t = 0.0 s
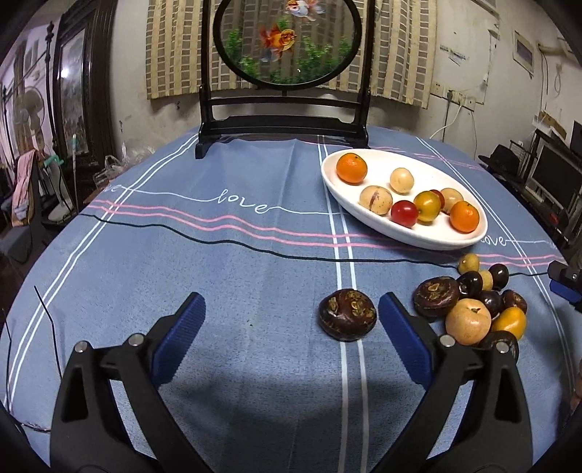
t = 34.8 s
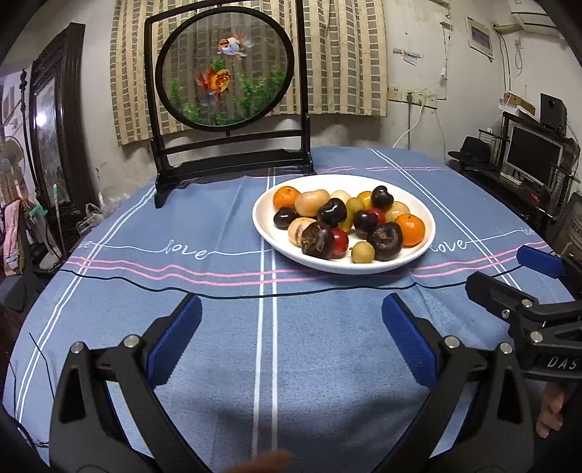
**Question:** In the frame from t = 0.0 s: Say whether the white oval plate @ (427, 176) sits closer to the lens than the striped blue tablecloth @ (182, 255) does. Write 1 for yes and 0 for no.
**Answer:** 0

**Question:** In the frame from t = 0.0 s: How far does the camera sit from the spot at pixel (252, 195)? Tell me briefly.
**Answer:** 28.7 centimeters.

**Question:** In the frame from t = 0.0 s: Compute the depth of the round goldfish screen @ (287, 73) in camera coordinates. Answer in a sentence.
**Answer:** It's roughly 37.9 centimeters from the lens.

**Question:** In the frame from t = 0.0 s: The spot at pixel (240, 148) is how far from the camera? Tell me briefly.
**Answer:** Estimated at 42.4 centimeters.

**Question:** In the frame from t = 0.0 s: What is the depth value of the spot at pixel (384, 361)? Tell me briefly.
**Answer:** Maybe 12.9 centimeters.

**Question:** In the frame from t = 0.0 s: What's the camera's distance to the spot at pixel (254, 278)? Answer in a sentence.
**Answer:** The spot at pixel (254, 278) sits about 18.4 centimeters away.

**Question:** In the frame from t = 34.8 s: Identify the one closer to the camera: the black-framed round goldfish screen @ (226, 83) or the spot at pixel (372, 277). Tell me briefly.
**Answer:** the spot at pixel (372, 277)

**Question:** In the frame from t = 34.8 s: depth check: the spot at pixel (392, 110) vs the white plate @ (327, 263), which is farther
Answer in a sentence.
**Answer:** The spot at pixel (392, 110), it's more distant.

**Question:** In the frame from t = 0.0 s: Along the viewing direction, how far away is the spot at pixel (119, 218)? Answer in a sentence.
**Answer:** It's about 23.0 centimeters away.

